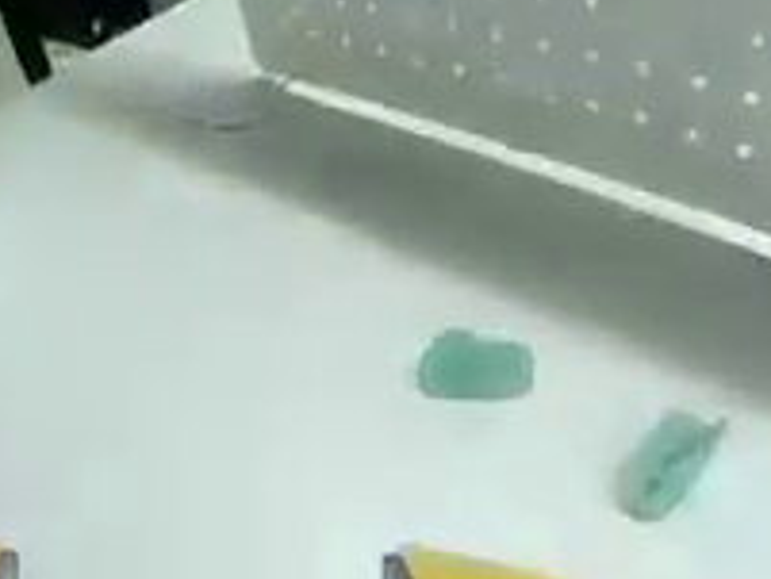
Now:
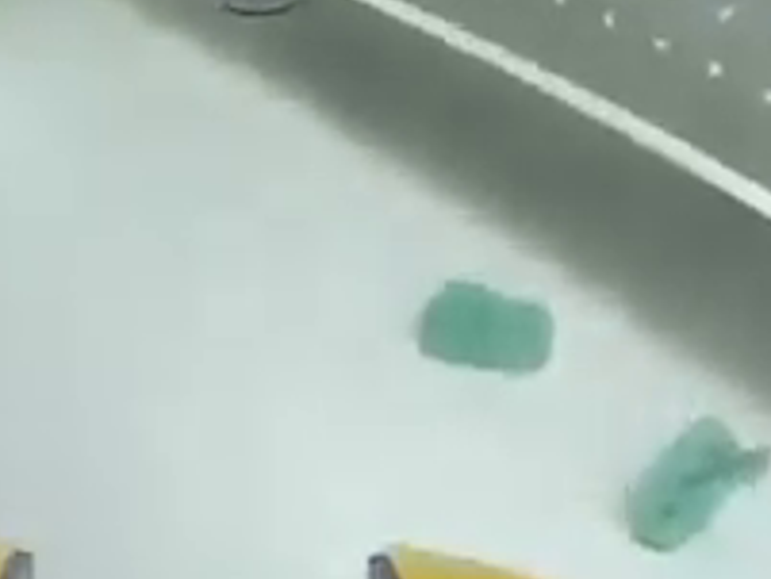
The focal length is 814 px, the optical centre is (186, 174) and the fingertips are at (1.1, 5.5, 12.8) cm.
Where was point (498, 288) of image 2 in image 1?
[481, 333]
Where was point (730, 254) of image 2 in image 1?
[682, 273]
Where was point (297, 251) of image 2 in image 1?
[300, 327]
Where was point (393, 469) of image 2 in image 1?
[393, 489]
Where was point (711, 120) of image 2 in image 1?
[645, 162]
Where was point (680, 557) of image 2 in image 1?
[669, 524]
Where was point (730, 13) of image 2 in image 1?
[647, 67]
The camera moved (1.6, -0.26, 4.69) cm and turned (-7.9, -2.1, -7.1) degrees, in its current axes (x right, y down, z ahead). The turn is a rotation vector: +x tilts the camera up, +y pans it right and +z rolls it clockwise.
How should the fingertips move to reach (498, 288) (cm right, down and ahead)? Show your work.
In image 1: (481, 333)
Lens distortion: too large to triangulate
Depth by eye ≈ 27.2 cm
Right of the camera ≈ 11.0 cm
Down from the camera ≈ 4.0 cm
Offset = (right, down, depth) - fingertips = (11.0, 4.0, 27.2) - (1.1, 5.5, 12.8) = (9.9, -1.5, 14.4) cm
Is that point where the fingertips would close? no
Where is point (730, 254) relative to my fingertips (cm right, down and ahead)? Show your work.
In image 1: (682, 273)
Lens distortion: too large to triangulate
Depth by eye ≈ 25.6 cm
Right of the camera ≈ 20.5 cm
Down from the camera ≈ 3.0 cm
Offset = (right, down, depth) - fingertips = (20.5, 3.0, 25.6) - (1.1, 5.5, 12.8) = (19.4, -2.5, 12.8) cm
Is that point where the fingertips would close? no
